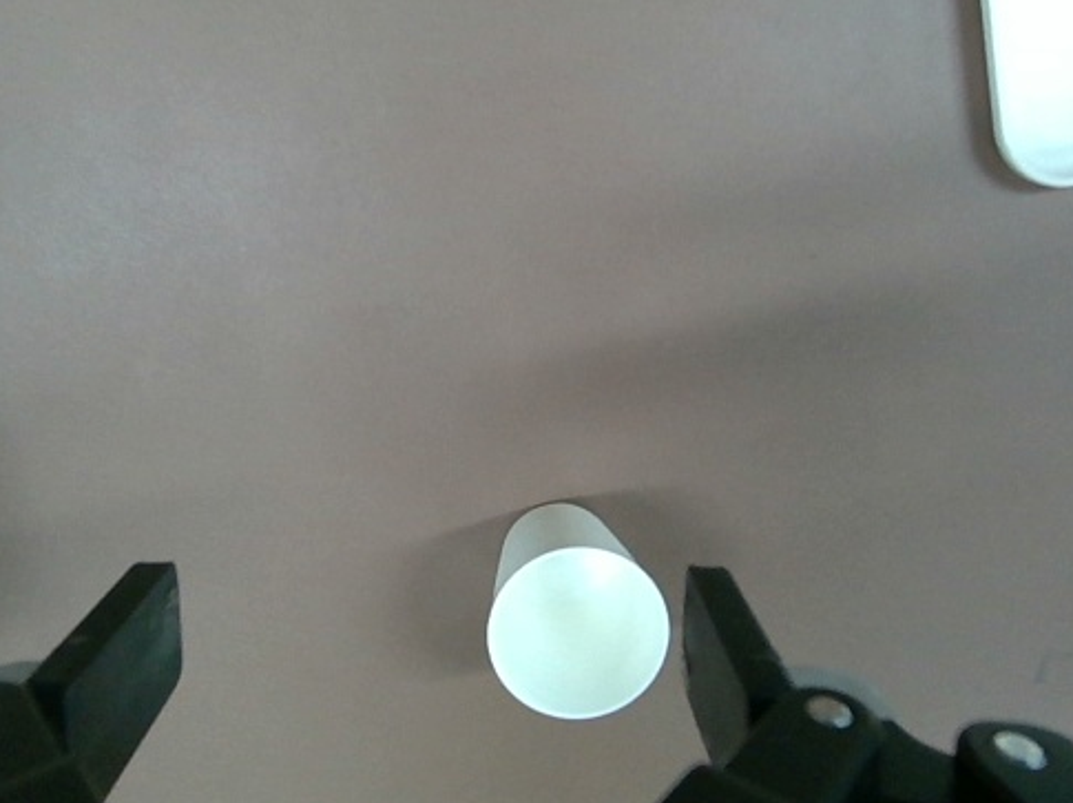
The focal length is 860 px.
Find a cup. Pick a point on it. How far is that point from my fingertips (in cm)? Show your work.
Where the fingertips would meet: pixel (431, 612), depth ~ 16.4 cm
Cup: pixel (578, 620), depth ~ 35.2 cm
Ahead = object depth - fingertip depth = 35.2 - 16.4 = 18.8 cm
Right of the fingertips ~ 4.9 cm
Down from the fingertips ~ 7.4 cm
Total distance = sqrt(ahead**2 + right**2 + down**2) = sqrt(18.8**2 + 4.9**2 + 7.4**2) = 20.8 cm
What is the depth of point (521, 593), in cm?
35.5
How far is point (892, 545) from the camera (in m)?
0.45
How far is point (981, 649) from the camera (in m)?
0.45
